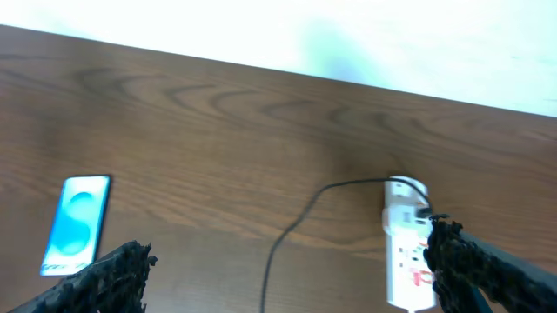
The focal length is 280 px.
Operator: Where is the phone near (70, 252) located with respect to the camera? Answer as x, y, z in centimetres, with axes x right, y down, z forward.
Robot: (-31.6, 15.0, 43.1)
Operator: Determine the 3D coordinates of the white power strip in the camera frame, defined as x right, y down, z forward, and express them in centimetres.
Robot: (20.0, 20.8, 41.5)
